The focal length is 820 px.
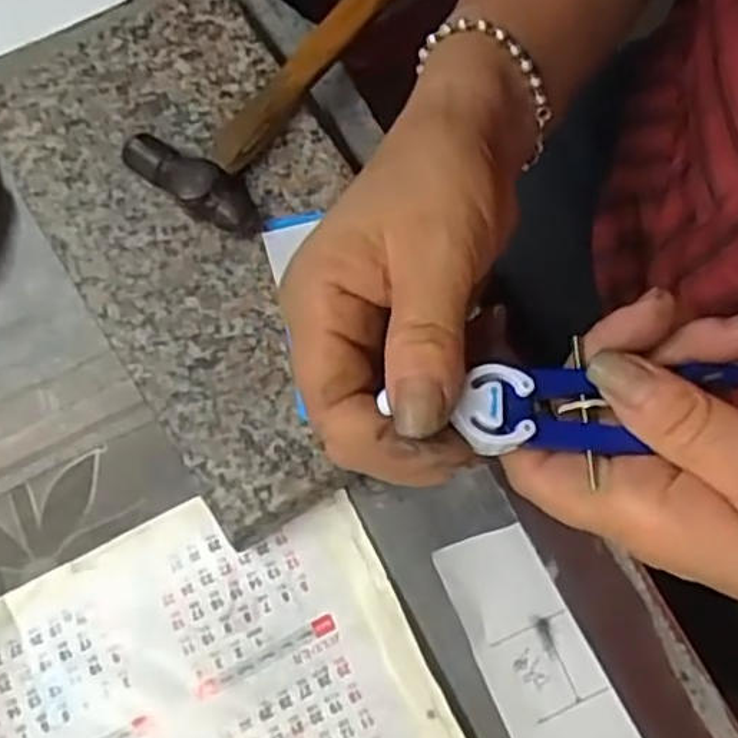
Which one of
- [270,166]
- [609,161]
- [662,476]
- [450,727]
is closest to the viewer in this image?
[662,476]

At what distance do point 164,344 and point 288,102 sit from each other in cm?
12.4

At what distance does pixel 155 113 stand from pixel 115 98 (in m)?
0.021

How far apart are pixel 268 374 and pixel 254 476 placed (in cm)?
4.3

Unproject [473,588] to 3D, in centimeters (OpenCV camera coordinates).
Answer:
(4.5, 9.3, 35.4)

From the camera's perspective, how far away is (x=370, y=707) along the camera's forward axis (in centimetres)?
34.8

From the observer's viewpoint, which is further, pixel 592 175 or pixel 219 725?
pixel 592 175

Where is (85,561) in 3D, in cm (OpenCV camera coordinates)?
(-12.1, 8.2, 36.7)

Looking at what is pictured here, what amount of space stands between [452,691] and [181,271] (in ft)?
0.703

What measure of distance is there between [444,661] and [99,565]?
15.3 centimetres

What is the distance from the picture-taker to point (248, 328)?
1.193ft

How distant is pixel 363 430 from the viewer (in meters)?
0.234

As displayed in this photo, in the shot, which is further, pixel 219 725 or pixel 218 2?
pixel 218 2

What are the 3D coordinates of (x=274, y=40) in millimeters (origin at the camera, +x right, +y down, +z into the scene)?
(-48, -170, 422)

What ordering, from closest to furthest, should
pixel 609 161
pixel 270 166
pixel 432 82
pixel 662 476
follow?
pixel 662 476, pixel 432 82, pixel 270 166, pixel 609 161

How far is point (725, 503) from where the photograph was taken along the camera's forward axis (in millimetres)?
219

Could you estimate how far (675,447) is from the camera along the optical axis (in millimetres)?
229

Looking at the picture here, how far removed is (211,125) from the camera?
387mm

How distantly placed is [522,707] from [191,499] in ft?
0.544

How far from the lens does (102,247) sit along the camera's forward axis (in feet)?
1.231

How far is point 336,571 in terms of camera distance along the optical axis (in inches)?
14.20

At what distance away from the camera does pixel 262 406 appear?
35.5 centimetres

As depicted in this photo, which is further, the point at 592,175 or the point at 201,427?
the point at 592,175
